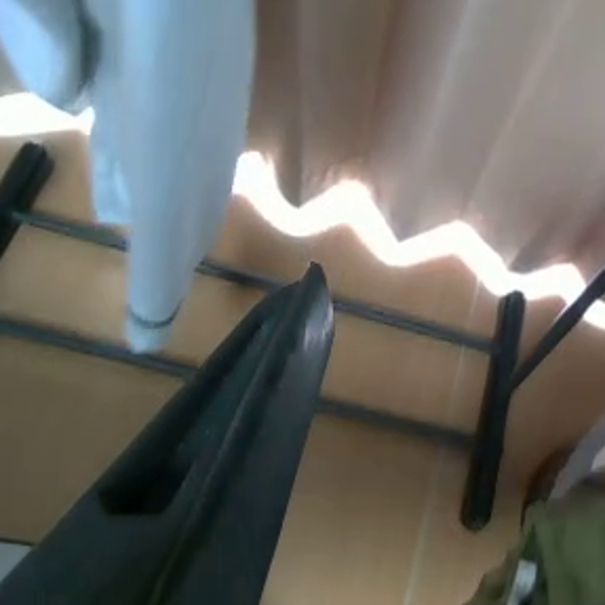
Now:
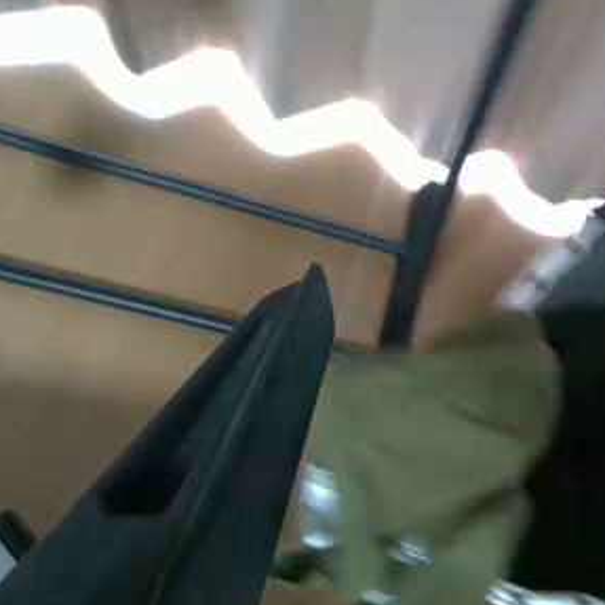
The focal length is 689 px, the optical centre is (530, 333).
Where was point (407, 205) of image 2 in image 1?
[497, 309]
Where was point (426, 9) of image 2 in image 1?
[527, 170]
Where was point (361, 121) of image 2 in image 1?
[462, 240]
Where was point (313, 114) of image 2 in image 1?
[426, 236]
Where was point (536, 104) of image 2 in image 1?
[600, 231]
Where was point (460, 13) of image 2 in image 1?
[552, 174]
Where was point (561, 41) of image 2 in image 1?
out of view
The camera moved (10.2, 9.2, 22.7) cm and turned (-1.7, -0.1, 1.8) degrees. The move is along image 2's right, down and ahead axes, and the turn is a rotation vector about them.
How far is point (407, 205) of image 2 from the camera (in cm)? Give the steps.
Same point in image 1: (497, 309)
Lens distortion: small
Corrected for the turn = (497, 309) rotated by (1.7, 0.1, -1.8) degrees = (497, 290)
Shift in x = 497 - 407 = 90 px
Pixels from centre = 497 - 530 = -33 px
Depth = (focal length * move right - pixels from centre * move ahead) / shift = (689 * 10.2 - (-33) * 22.7) / 90 = (7027.8 - (-749.1)) / 90 = 7776.9 / 90 = 86.4 cm
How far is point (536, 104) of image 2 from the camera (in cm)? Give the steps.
Same point in image 1: (600, 231)
Lens distortion: small
Corrected for the turn = (600, 231) rotated by (1.7, 0.1, -1.8) degrees = (598, 208)
Shift in y = 208 - 104 = 104 px
Pixels from centre = 208 - 333 = -125 px
Depth = (focal length * move down - pixels from centre * move ahead) / shift = (689 * 9.2 - (-125) * 22.7) / 104 = (6338.8 - (-2837.5)) / 104 = 9176.3 / 104 = 88.2 cm
